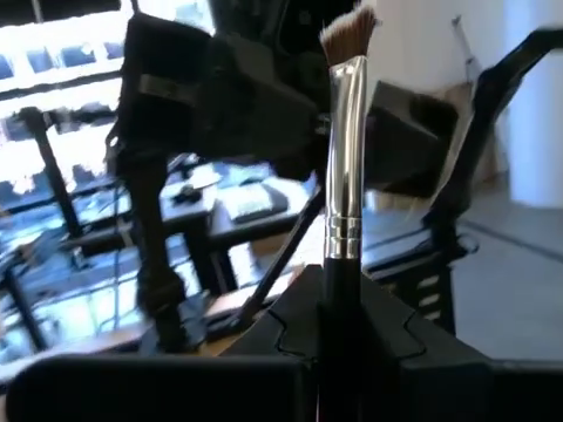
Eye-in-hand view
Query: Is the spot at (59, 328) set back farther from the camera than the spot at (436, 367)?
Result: yes
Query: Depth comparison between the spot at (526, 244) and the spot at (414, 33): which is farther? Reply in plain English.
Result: Farther: the spot at (414, 33)
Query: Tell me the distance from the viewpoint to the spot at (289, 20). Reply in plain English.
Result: About 0.22 m from the camera.
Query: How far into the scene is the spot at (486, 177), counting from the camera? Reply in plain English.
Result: It's 3.72 m away.
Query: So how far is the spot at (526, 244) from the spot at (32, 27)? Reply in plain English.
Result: The distance is about 3.77 m.
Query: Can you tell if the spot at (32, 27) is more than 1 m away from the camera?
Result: yes
